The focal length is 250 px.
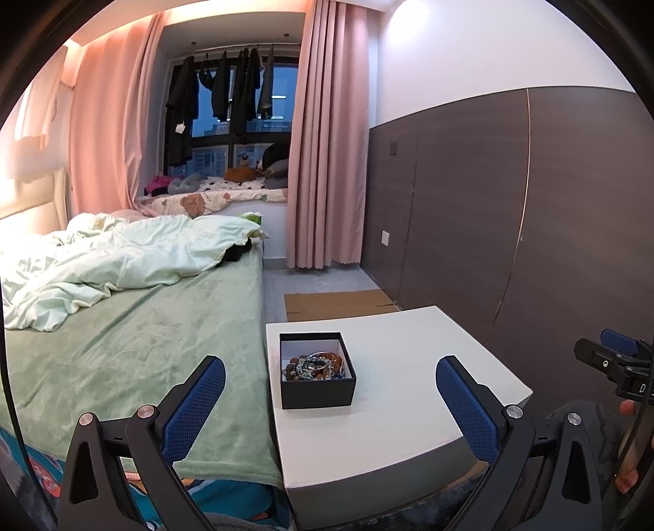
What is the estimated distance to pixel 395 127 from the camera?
137.8 cm

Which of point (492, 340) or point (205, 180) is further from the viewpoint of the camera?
point (205, 180)

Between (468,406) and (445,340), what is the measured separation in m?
0.481

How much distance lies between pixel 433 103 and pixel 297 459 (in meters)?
1.508

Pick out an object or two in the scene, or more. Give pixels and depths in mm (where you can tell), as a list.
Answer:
- dark panelled wall (531, 229): 603 mm
- small black open box (316, 377)
- green blanket (123, 347): 388 mm
- low white table (401, 392): 373 mm

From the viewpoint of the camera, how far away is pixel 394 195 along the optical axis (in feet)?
4.939

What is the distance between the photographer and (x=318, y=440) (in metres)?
0.287

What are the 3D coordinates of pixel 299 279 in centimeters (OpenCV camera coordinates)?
(-22.9, -3.5, 190.7)

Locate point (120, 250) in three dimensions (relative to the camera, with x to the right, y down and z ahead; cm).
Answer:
(-74.2, -12.0, 66.4)

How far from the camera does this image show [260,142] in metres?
2.383

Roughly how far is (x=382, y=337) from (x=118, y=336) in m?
0.603

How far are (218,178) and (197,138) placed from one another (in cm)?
61.6

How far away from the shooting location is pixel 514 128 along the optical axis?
56.8 cm

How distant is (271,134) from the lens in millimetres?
2372

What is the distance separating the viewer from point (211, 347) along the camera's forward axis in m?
0.447

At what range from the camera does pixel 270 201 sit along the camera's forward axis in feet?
5.992

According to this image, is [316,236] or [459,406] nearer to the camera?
[459,406]

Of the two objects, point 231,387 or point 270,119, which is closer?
point 231,387
